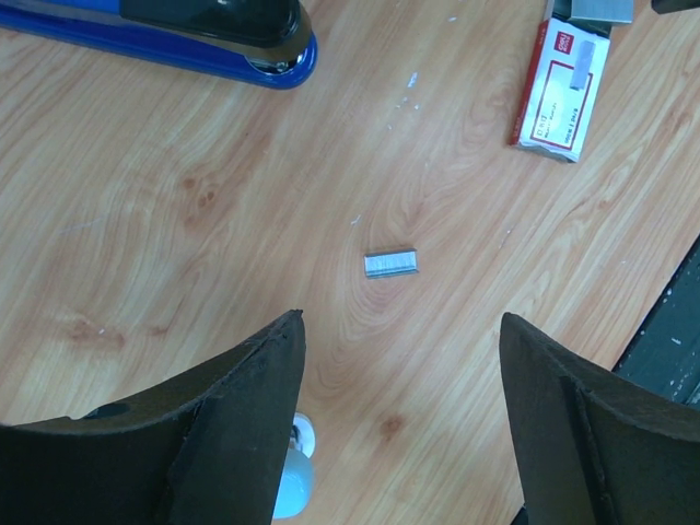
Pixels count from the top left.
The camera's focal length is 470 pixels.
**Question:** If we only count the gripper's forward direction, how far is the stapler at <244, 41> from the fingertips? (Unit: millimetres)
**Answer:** around 95 millimetres

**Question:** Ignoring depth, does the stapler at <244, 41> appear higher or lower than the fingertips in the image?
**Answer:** higher

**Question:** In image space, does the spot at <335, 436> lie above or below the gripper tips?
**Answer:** below

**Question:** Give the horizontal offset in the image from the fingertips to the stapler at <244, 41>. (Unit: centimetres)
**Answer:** left by 5.9 centimetres

